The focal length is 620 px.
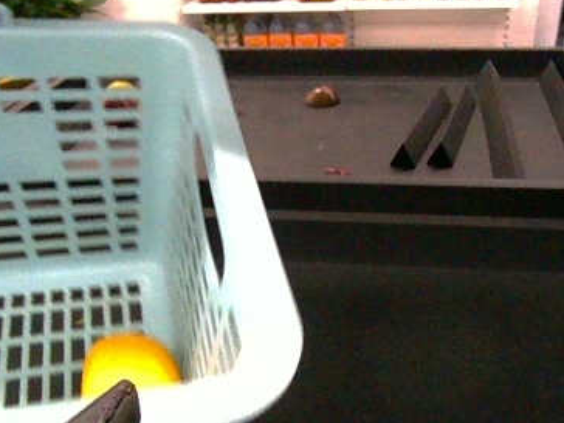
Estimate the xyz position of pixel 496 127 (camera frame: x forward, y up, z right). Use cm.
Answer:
(117.5, 16.1, 41.4)

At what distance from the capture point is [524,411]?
1.962 feet

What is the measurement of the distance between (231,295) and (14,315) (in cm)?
26.5

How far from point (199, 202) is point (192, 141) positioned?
0.125ft

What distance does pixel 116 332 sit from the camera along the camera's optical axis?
436 millimetres

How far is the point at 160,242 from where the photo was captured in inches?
18.03

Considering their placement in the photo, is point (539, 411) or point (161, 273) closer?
point (161, 273)

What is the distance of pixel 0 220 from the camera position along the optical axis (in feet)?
1.440

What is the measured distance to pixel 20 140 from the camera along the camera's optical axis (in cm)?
40.6

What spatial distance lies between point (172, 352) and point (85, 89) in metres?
0.176

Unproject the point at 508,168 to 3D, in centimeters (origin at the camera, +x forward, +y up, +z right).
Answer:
(101.7, 7.3, 38.1)

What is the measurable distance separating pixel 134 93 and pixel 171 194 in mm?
72

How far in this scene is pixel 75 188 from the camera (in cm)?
42.8

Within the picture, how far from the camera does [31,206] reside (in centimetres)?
43.8

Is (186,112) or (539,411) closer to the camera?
(186,112)

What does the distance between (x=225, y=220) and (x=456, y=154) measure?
0.916 meters

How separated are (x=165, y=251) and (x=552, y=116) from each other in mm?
1034

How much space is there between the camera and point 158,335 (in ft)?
1.435

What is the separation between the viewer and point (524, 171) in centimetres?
104.0

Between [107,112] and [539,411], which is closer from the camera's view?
[107,112]

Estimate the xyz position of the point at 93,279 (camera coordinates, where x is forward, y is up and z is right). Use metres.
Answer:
(0.466, -0.051, -0.138)
